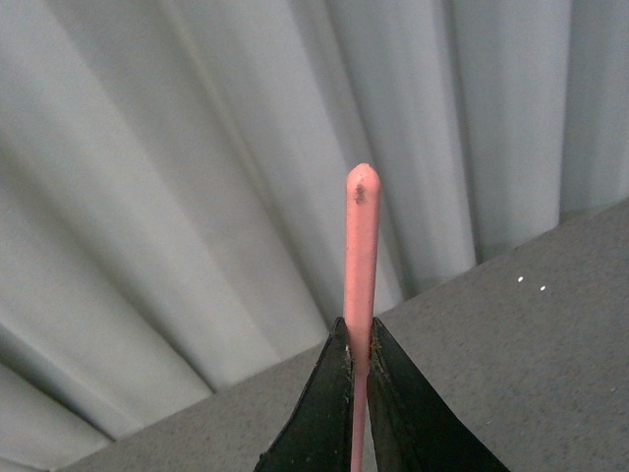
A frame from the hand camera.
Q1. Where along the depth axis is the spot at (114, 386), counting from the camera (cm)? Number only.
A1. 44.0

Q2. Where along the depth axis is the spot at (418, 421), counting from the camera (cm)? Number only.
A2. 6.6

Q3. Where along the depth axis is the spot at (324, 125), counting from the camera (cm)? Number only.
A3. 35.8

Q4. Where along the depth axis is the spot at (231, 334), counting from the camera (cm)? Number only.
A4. 46.9

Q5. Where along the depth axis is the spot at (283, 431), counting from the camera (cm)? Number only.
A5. 6.3

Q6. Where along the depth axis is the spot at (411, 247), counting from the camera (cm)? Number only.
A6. 53.2

